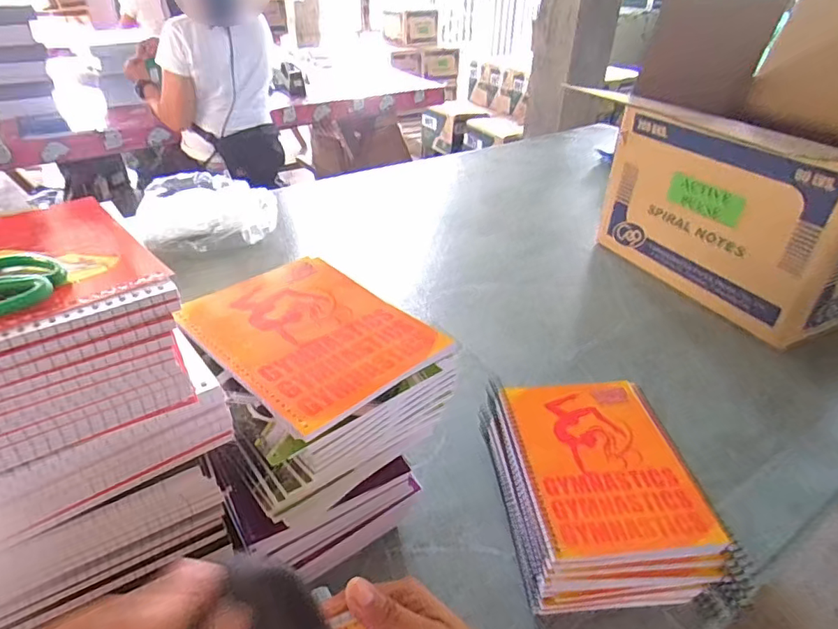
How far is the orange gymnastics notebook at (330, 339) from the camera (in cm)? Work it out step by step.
Edge pixels: (175, 315), (453, 344)
Real size ≈ 23.0 cm
Size in the image = sqrt((453 - 175)^2 + (344 - 315)^2) = 280 px
Focal length ≈ 520 px
Depth = focal length * real size / size in the image = 520 * 23.0 / 280 = 42.7 cm
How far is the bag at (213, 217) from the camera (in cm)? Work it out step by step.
Edge pixels: (131, 218), (278, 217)
Real size ≈ 32.2 cm
Size in the image = sqrt((278 - 131)^2 + (218 - 217)^2) = 147 px
Depth = focal length * real size / size in the image = 520 * 32.2 / 147 = 113.9 cm
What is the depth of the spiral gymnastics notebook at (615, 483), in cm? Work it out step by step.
Edge pixels: (503, 391), (727, 544)
Real size ≈ 26.3 cm
Size in the image = sqrt((727 - 503)^2 + (544 - 391)^2) = 271 px
Depth = focal length * real size / size in the image = 520 * 26.3 / 271 = 50.5 cm
